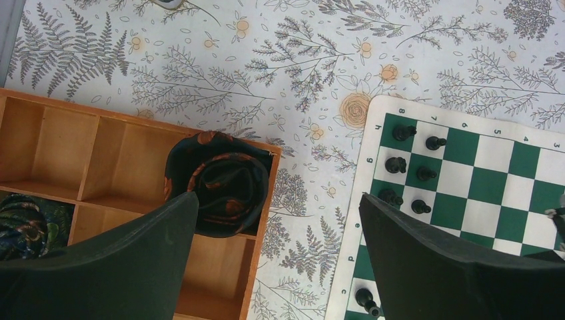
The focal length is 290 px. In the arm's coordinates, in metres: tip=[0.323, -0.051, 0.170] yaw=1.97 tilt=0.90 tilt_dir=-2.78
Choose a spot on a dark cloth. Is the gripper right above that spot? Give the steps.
Dark cloth: pixel (218, 167)
Spot straight below the gripper: (275, 186)
Gap right in the image ~ -0.051 m
Gap up in the image ~ 0.017 m
Image right, in the arm's axes = (cos(yaw), sin(yaw)) = (cos(1.97), sin(1.97)) = (-0.389, 0.921)
Image up, in the arm's axes = (-sin(yaw), cos(yaw)) = (-0.921, -0.389)
Move = gap right * image right + gap up * image up = -0.051 * (-0.389, 0.921) + 0.017 * (-0.921, -0.389) = (0.004, -0.054) m
New position = tip + move = (0.323, -0.051) + (0.004, -0.054) = (0.327, -0.105) m
Length of the move = sqrt(0.004**2 + (-0.054)**2) = 0.054 m
Lined up (within 0.02 m)? 0.054 >= 0.02, so no
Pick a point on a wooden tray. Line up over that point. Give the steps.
Wooden tray: pixel (75, 167)
Spot straight below the gripper: (275, 186)
Gap right in the image ~ -0.214 m
Gap up in the image ~ 0.018 m
Image right, in the arm's axes = (cos(yaw), sin(yaw)) = (cos(1.97), sin(1.97)) = (-0.389, 0.921)
Image up, in the arm's axes = (-sin(yaw), cos(yaw)) = (-0.921, -0.389)
Move = gap right * image right + gap up * image up = -0.214 * (-0.389, 0.921) + 0.018 * (-0.921, -0.389) = (0.067, -0.204) m
New position = tip + move = (0.323, -0.051) + (0.067, -0.204) = (0.390, -0.255) m
Length of the move = sqrt(0.067**2 + (-0.204)**2) = 0.215 m
Already lined up (within 0.02 m)? 0.215 >= 0.02, so no
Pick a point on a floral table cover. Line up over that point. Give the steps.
Floral table cover: pixel (265, 70)
Spot straight below the gripper: (275, 186)
Gap right in the image ~ -0.011 m
Gap up in the image ~ 0.124 m
Image right, in the arm's axes = (cos(yaw), sin(yaw)) = (cos(1.97), sin(1.97)) = (-0.389, 0.921)
Image up, in the arm's axes = (-sin(yaw), cos(yaw)) = (-0.921, -0.389)
Move = gap right * image right + gap up * image up = -0.011 * (-0.389, 0.921) + 0.124 * (-0.921, -0.389) = (-0.110, -0.058) m
New position = tip + move = (0.323, -0.051) + (-0.110, -0.058) = (0.213, -0.109) m
Length of the move = sqrt((-0.110)**2 + (-0.058)**2) = 0.124 m
Already lined up (within 0.02 m)? 0.124 >= 0.02, so no
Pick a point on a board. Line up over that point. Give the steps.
Board: pixel (491, 193)
Spot straight below the gripper: (275, 186)
Gap right in the image ~ 0.244 m
Gap up in the image ~ -0.012 m
Image right, in the arm's axes = (cos(yaw), sin(yaw)) = (cos(1.97), sin(1.97)) = (-0.389, 0.921)
Image up, in the arm's axes = (-sin(yaw), cos(yaw)) = (-0.921, -0.389)
Move = gap right * image right + gap up * image up = 0.244 * (-0.389, 0.921) + (-0.012) * (-0.921, -0.389) = (-0.084, 0.229) m
New position = tip + move = (0.323, -0.051) + (-0.084, 0.229) = (0.239, 0.178) m
Length of the move = sqrt((-0.084)**2 + 0.229**2) = 0.244 m
Already lined up (within 0.02 m)? 0.244 >= 0.02, so no
